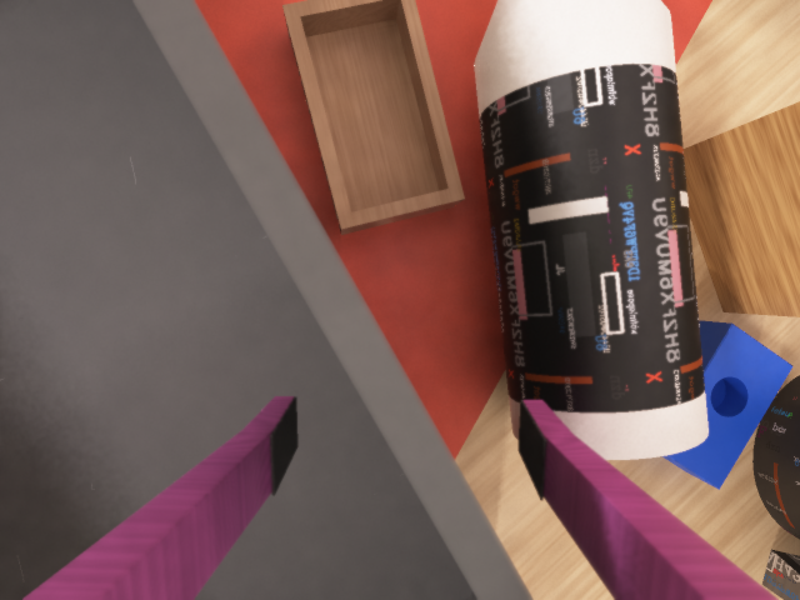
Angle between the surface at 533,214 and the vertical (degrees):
37 deg
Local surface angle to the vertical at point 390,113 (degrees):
90 deg
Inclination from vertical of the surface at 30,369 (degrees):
90 deg
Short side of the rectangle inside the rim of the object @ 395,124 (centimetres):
3.9 cm
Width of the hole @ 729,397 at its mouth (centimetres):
1.7 cm
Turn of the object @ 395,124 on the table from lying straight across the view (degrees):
75 deg
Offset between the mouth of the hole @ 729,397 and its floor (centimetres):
1.2 cm
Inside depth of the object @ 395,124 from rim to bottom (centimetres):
1.6 cm
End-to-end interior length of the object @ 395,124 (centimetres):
7.4 cm
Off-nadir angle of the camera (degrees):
7 deg
